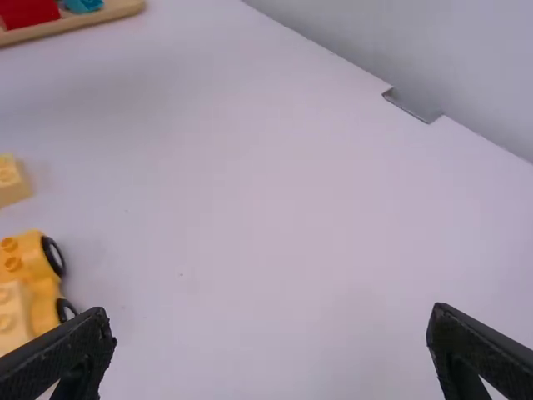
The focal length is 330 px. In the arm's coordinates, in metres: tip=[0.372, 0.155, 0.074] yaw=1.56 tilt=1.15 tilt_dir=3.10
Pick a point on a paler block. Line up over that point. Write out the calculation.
Paler block: at (12, 317)
Where the gripper would land: (257, 396)
Offset right in the image ≈ -0.124 m
Offset up in the image ≈ 0.027 m
Image right, in the arm's axes = (cos(yaw), sin(yaw)) = (cos(1.56), sin(1.56)) = (0.011, 1.000)
Image up, in the arm's axes = (-sin(yaw), cos(yaw)) = (-1.000, 0.011)
Move = offset right × image right + offset up × image up = -0.124 × (0.011, 1.000) + 0.027 × (-1.000, 0.011) = (-0.028, -0.124) m
Goal = tip + move = (0.372, 0.155) + (-0.028, -0.124) = (0.344, 0.031) m
Length of the move = √((-0.028)² + (-0.124)²) = 0.127 m
Lined up already (within 0.02 m)? 0.127 ≥ 0.02, so no
